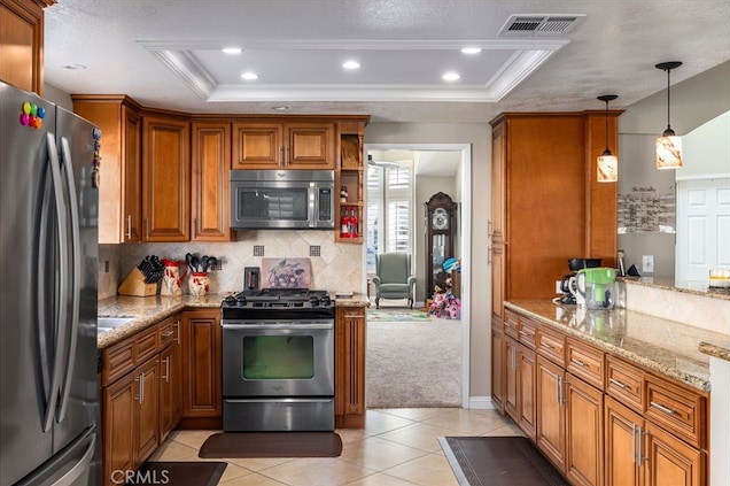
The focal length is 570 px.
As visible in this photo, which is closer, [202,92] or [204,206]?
[202,92]

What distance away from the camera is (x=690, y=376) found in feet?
6.27

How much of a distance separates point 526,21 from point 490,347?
2.86 meters

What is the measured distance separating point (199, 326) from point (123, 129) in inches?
57.8

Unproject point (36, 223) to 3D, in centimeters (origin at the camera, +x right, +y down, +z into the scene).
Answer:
(-102, -6, 177)

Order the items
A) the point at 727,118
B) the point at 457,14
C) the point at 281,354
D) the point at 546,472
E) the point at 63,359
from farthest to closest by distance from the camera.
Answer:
the point at 727,118
the point at 281,354
the point at 546,472
the point at 457,14
the point at 63,359

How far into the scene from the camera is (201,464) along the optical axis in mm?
3499

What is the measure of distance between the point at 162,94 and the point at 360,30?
1.78m

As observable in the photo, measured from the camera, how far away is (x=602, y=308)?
367 cm

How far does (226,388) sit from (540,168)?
2819 millimetres

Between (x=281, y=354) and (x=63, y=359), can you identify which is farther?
(x=281, y=354)

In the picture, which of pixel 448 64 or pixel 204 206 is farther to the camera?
pixel 204 206

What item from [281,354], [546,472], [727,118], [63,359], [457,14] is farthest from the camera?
[727,118]

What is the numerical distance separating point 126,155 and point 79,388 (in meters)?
2.25

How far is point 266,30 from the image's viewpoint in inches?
104

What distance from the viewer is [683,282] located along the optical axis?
3.39 metres

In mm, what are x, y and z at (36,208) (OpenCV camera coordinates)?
(-1021, -107, 1773)

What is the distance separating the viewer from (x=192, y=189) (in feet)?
14.6

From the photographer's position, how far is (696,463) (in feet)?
6.22

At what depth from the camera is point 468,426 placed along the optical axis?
4187mm

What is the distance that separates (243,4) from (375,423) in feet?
10.1

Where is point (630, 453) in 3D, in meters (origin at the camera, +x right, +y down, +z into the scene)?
(1.10, 0.87, 2.37)

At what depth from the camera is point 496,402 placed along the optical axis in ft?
14.9
